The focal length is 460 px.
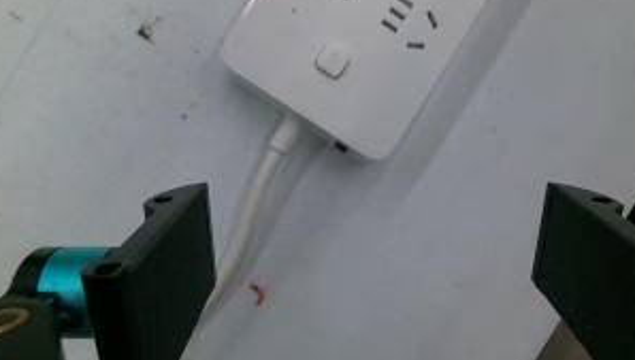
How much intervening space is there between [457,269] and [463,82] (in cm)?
9.6

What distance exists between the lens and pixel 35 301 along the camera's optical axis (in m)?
0.071

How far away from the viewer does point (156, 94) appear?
226 mm

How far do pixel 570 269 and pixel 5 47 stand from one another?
0.248 metres

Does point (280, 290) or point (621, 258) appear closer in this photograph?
point (621, 258)

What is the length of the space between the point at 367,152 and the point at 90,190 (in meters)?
0.133

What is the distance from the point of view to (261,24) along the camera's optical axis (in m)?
0.200

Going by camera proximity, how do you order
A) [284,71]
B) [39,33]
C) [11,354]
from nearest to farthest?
[11,354]
[284,71]
[39,33]

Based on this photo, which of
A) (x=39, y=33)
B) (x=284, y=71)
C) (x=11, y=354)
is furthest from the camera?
(x=39, y=33)

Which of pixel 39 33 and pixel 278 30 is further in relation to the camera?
pixel 39 33

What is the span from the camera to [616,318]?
0.258 feet

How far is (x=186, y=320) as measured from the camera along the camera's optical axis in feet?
0.303

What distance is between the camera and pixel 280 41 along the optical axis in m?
0.200

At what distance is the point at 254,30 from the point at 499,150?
0.134 m

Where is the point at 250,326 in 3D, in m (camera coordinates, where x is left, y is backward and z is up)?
(0.033, -0.229, -0.074)

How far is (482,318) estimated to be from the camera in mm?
236

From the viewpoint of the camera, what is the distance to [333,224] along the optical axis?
23.1cm

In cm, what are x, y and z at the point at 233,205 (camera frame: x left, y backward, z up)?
(4.1, -22.8, -1.3)

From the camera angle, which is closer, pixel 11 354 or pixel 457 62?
pixel 11 354

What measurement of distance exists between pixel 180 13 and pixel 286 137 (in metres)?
0.080

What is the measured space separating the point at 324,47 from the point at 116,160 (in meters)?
0.112

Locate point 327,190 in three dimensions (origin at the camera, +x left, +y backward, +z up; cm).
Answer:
(-0.5, -23.1, -0.6)

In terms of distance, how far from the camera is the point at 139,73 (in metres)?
0.225
